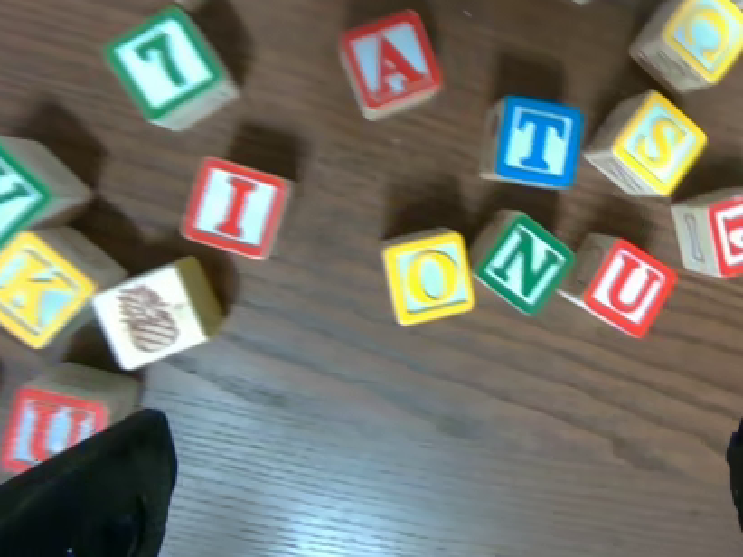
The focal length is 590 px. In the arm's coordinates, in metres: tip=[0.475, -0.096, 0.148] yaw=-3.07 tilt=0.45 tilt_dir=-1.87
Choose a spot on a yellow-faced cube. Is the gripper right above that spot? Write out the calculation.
Yellow-faced cube: at (693, 38)
Spot straight below the gripper: (381, 302)
Error right in the image ≈ 0.117 m
Error up in the image ≈ 0.106 m
Image right, in the arm's axes = (cos(yaw), sin(yaw)) = (cos(-3.07), sin(-3.07)) = (-0.997, -0.072)
Image up, in the arm's axes = (-sin(yaw), cos(yaw)) = (0.072, -0.997)
Move = error right × image right + error up × image up = 0.117 × (-0.997, -0.072) + 0.106 × (0.072, -0.997) = (-0.109, -0.114) m
Target = tip + move = (0.475, -0.096) + (-0.109, -0.114) = (0.366, -0.210) m
Length of the move = √((-0.109)² + (-0.114)²) = 0.158 m
Lined up (within 0.02 m)? 0.158 ≥ 0.02, so no
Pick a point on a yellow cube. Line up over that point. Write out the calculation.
Yellow cube: at (649, 143)
Spot straight below the gripper: (381, 302)
Error right in the image ≈ 0.101 m
Error up in the image ≈ 0.066 m
Image right, in the arm's axes = (cos(yaw), sin(yaw)) = (cos(-3.07), sin(-3.07)) = (-0.997, -0.072)
Image up, in the arm's axes = (-sin(yaw), cos(yaw)) = (0.072, -0.997)
Move = error right × image right + error up × image up = 0.101 × (-0.997, -0.072) + 0.066 × (0.072, -0.997) = (-0.096, -0.073) m
Target = tip + move = (0.475, -0.096) + (-0.096, -0.073) = (0.379, -0.169) m
Length of the move = √((-0.096)² + (-0.073)²) = 0.121 m
Already lined up (within 0.02 m)? 0.121 ≥ 0.02, so no
